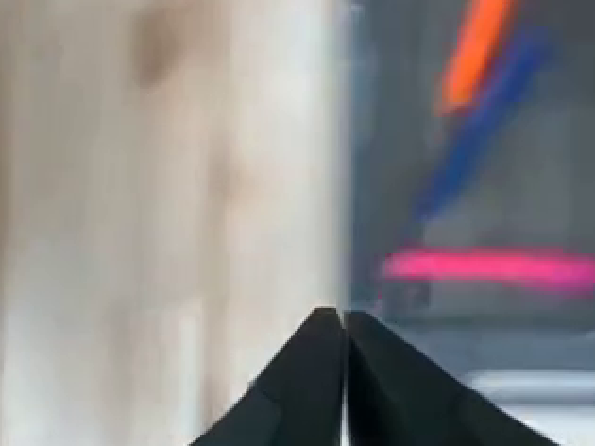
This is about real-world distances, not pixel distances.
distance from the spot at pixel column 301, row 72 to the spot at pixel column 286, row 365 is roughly 20 centimetres
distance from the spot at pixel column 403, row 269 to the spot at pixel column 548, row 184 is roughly 7 centimetres
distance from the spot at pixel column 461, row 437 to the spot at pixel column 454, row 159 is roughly 21 centimetres
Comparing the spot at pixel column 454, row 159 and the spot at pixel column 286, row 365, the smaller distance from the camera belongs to the spot at pixel column 286, row 365.
